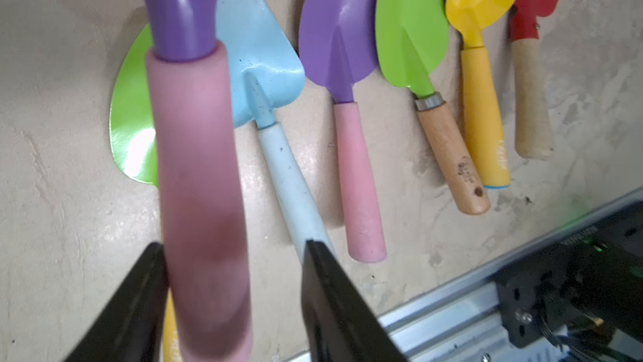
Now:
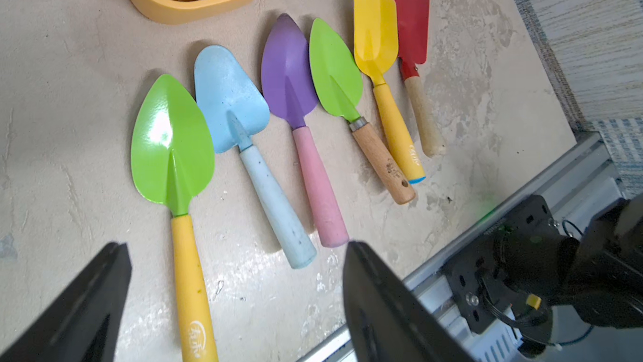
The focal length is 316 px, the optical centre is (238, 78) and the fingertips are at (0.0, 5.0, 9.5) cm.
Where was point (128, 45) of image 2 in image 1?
out of view
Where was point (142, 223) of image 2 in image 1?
[126, 204]
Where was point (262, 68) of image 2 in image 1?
[303, 12]
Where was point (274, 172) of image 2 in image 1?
[300, 159]
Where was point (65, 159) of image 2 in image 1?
[28, 123]
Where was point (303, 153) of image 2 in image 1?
[344, 140]
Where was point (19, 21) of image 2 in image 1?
out of view
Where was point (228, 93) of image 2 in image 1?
[249, 47]
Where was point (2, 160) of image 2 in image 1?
out of view
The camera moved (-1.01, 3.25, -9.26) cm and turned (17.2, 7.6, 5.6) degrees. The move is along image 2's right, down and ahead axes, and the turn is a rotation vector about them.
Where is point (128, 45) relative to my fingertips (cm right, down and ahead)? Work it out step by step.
Same point in image 1: out of view, so can't triangulate
Depth by eye: about 28.8 cm
Right of the camera: about -10.0 cm
Down from the camera: about -2.8 cm
From the fingertips = (right, down, depth) - fingertips = (-10.0, -2.8, 28.8) - (0.0, 5.0, 9.5) = (-10.0, -7.8, 19.3) cm
Would the fingertips close on that exact spot? no
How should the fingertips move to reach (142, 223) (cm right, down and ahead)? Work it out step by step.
Same point in image 1: (126, 204)
Lens distortion: small
With the camera's turn undone = (126, 204) rotated by (-17.2, -7.6, -5.6) degrees = (68, 364)
Disparity in y = 364 - 223 = 141 px
Pixels from centre = 364 - 78 = 286 px
Depth = (focal length * move down - pixels from centre * move ahead) / disparity = (316 * 3.25 - 286 * (-9.26)) / 141 = (1027 - (-2648.36)) / 141 = 3675.36 / 141 = 26.1 cm
Right of the camera: about -7.9 cm
Down from the camera: about 11.2 cm
From the fingertips = (right, down, depth) - fingertips = (-7.9, 11.2, 26.1) - (0.0, 5.0, 9.5) = (-7.9, 6.2, 16.6) cm
Would the fingertips close on that exact spot? no
